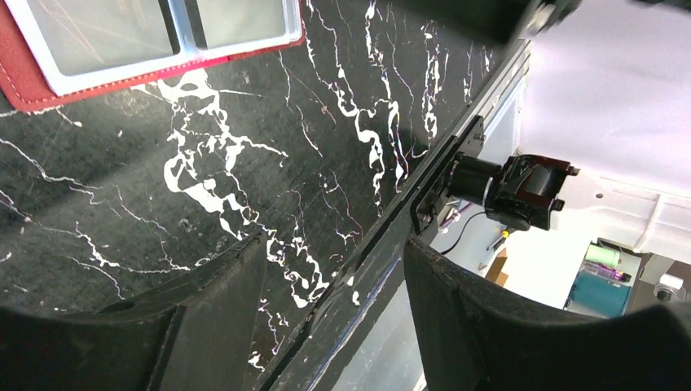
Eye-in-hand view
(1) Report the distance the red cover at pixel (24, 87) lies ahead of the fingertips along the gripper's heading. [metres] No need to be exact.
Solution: 0.04 metres
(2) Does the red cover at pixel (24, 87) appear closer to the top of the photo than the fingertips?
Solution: Yes
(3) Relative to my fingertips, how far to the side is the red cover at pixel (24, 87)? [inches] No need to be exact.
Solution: Left 5 inches
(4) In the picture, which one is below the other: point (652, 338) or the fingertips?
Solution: Point (652, 338)
